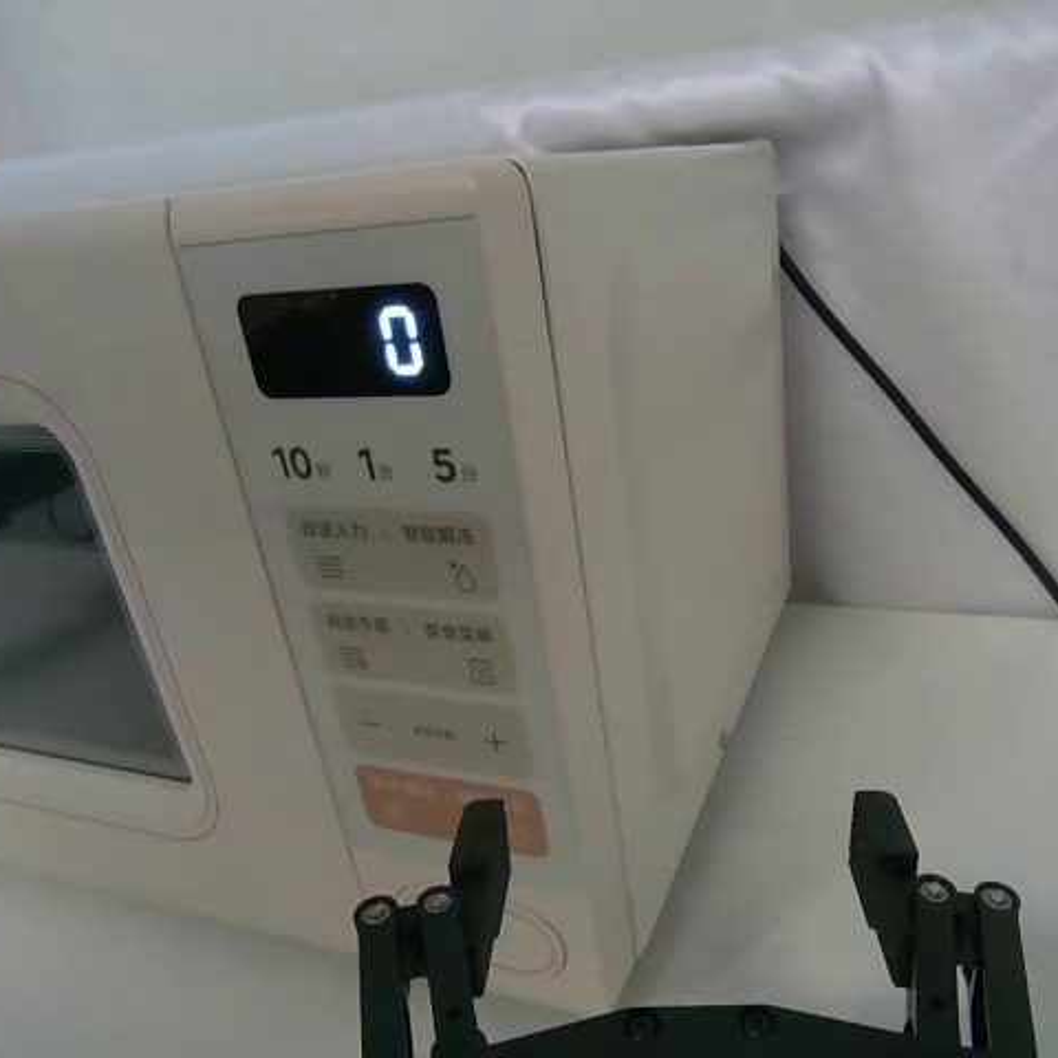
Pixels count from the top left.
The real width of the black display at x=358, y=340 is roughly 2.3 centimetres.
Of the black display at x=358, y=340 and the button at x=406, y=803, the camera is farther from the button.
